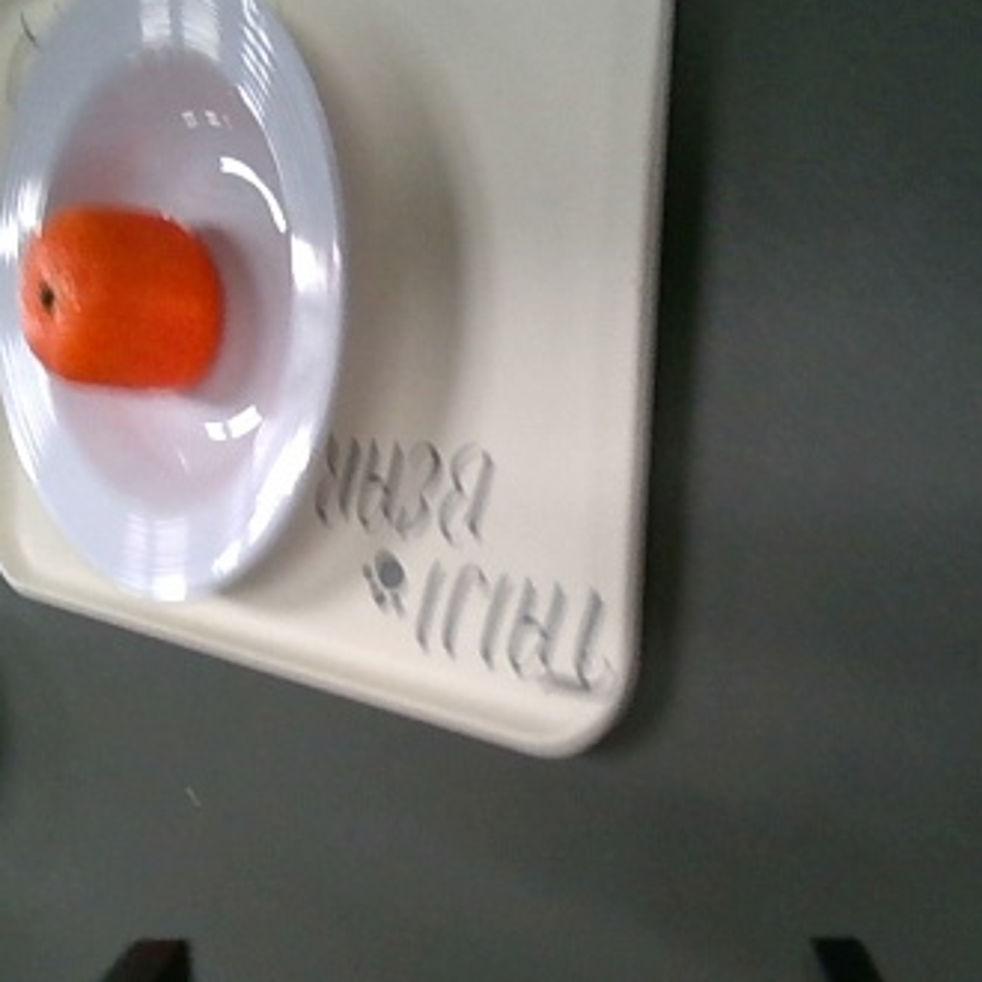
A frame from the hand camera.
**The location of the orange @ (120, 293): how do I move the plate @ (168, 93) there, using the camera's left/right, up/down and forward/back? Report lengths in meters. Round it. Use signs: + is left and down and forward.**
[0.01, 0.08, -0.03]

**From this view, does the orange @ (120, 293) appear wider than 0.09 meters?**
no

